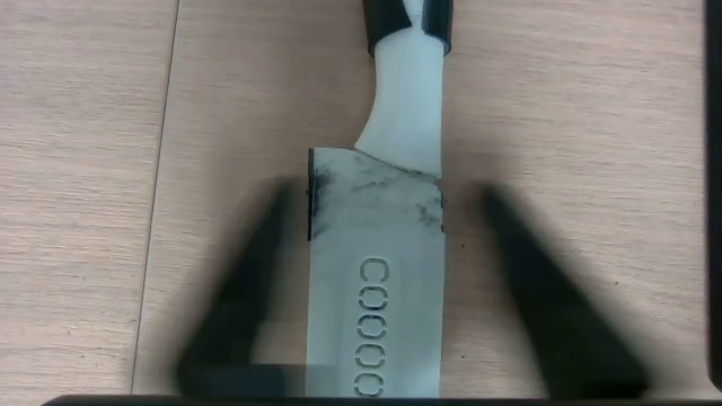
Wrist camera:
What's the depth to the spot at (149, 77)?
1: 26 centimeters 2: 15 centimeters

2

Camera-to-spot at (450, 378) range?
1: 7 centimeters 2: 13 centimeters

2

Need depth of the spot at (166, 38) from the camera.
1: 30 centimeters 2: 21 centimeters 3: 44 centimeters 4: 15 centimeters

4

The spot at (568, 59) to the spot at (490, 297), how far?
1: 10 centimeters 2: 22 centimeters 3: 2 centimeters 4: 5 centimeters

1

